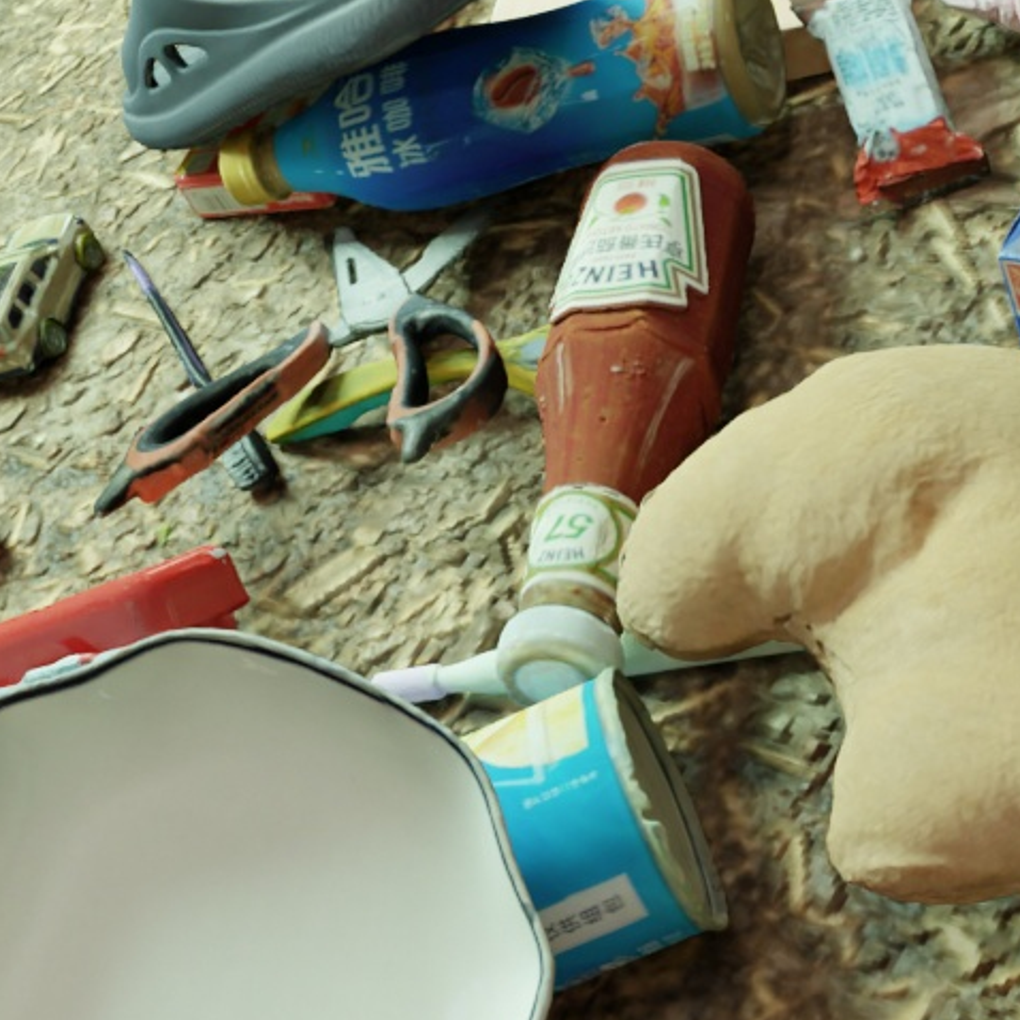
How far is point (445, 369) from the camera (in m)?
0.661
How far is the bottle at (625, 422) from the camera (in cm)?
58.7
